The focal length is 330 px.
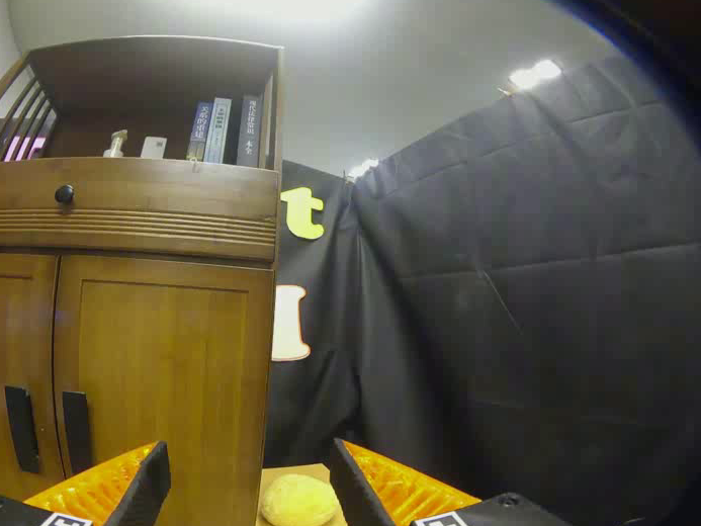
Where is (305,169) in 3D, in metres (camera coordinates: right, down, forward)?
(-0.177, -0.486, 1.421)

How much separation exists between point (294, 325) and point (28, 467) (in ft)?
3.427

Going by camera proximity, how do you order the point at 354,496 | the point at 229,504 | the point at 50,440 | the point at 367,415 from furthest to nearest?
the point at 367,415 → the point at 229,504 → the point at 50,440 → the point at 354,496

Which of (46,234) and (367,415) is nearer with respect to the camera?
(46,234)

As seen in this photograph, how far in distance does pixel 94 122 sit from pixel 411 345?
1.267m

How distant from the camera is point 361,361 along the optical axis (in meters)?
1.084

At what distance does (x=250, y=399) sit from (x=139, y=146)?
0.708 meters

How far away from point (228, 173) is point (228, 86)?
1.316 ft

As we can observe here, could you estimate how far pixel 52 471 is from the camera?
19.0cm

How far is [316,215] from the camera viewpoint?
1.385 meters

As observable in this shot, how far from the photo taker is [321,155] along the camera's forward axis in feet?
4.950

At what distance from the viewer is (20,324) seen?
22.7 cm

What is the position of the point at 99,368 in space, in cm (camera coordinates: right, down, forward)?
(-28.3, 13.4, 26.9)

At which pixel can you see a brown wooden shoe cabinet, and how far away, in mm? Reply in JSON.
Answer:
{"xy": [87, 344], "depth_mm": 268}

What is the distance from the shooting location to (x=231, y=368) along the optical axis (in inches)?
13.75

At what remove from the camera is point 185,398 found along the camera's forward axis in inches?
12.39

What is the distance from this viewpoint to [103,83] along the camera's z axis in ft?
1.671

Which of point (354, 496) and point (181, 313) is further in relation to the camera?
point (181, 313)
